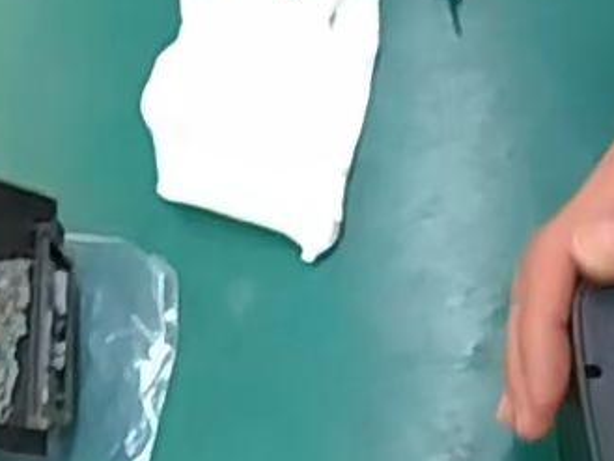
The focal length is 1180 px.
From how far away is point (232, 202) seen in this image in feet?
1.552

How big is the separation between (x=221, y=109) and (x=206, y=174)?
30 millimetres

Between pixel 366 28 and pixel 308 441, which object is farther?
pixel 366 28

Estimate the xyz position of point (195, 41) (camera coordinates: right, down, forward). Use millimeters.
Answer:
(-47, -79, 495)

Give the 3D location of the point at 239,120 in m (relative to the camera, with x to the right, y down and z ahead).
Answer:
(-0.028, -0.046, 0.486)

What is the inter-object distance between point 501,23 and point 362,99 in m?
0.068

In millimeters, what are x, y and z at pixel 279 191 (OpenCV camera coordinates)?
(-11, -16, 470)

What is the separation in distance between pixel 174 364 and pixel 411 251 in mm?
103

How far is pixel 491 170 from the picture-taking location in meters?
0.472

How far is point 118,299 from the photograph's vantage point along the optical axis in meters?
0.473

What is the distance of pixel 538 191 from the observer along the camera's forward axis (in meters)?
0.466

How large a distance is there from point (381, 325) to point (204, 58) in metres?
0.136

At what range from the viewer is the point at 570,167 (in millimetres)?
465

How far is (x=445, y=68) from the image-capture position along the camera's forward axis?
494mm

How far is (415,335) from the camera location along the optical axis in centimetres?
45.4

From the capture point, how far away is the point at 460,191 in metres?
0.471

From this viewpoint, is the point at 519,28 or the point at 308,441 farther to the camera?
the point at 519,28

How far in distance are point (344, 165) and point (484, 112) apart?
0.201ft

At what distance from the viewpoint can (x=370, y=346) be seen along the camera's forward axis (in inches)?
17.88

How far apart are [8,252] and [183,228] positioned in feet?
0.237
